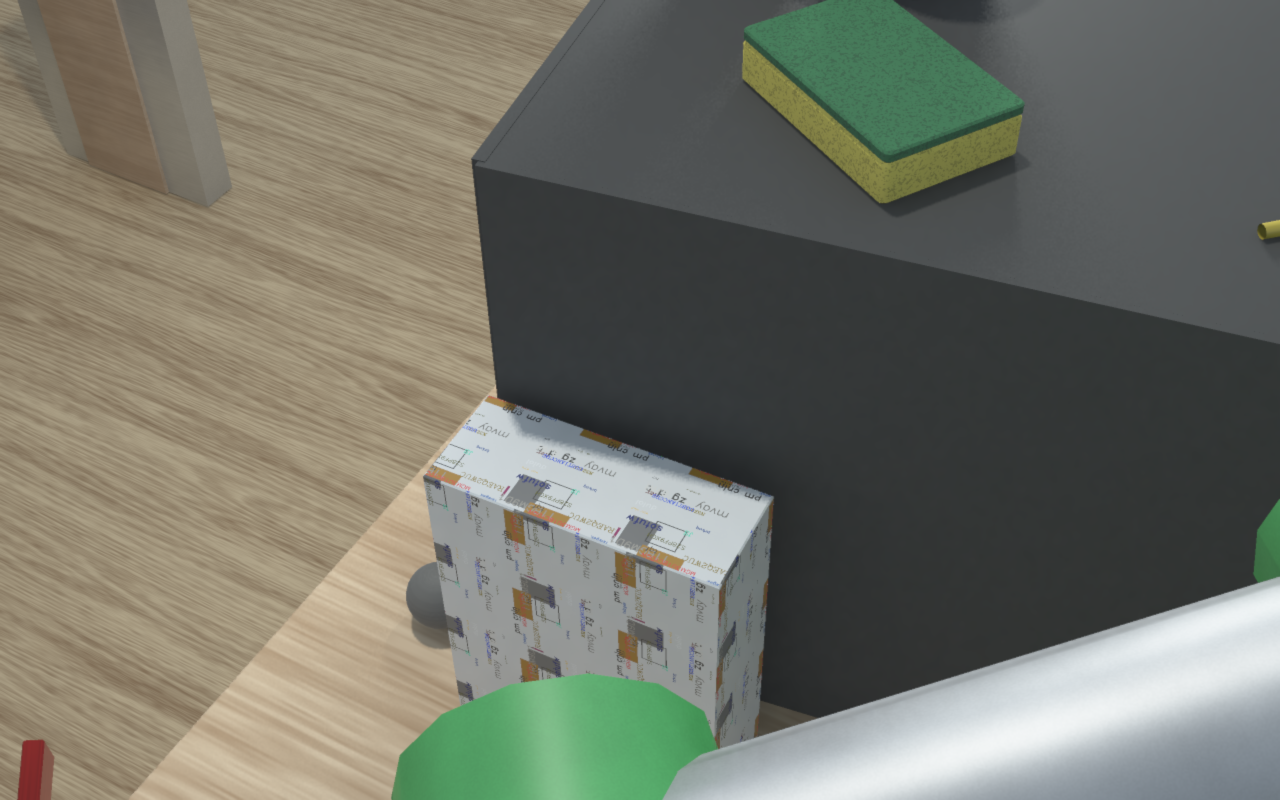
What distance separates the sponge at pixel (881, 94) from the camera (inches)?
27.2 inches
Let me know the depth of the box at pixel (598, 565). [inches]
29.2 inches
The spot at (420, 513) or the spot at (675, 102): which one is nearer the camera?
The spot at (675, 102)
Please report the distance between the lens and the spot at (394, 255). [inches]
98.6 inches
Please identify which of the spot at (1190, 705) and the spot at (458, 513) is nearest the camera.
The spot at (1190, 705)
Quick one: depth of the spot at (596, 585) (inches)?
29.6 inches
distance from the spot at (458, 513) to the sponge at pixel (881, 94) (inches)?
11.0 inches
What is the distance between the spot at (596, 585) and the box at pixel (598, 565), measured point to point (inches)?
0.6 inches
